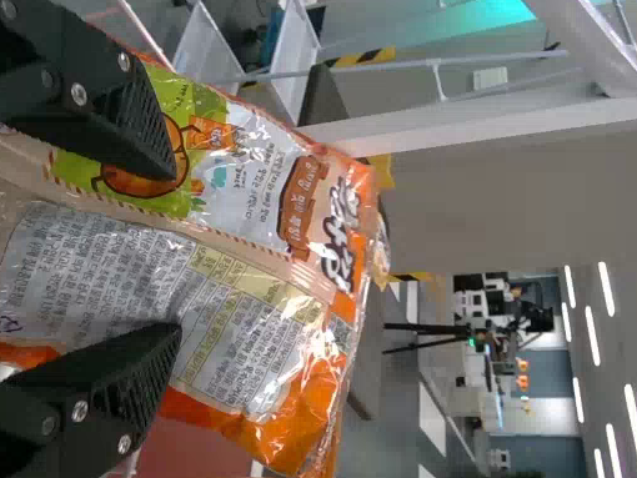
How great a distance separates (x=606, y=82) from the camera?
0.660 feet

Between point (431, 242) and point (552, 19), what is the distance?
1990 millimetres

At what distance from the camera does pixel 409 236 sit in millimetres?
2123

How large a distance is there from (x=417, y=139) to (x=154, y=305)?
0.148 metres

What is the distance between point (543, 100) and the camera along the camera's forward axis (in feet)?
0.706

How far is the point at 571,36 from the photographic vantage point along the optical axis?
0.625ft

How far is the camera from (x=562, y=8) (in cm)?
18.3

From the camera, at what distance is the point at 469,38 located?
6.263 ft

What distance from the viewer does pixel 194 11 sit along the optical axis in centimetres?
200.5

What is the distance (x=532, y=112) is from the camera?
0.214 metres

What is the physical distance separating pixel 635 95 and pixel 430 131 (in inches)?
3.48

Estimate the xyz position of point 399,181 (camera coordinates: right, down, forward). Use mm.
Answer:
(312, -222, 1889)

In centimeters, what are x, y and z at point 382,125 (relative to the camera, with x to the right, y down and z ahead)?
(3.2, -5.6, 24.3)

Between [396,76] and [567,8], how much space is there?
1.736m

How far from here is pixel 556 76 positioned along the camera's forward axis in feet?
4.975

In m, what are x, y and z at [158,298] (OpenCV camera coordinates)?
(-0.048, 0.018, 0.151)
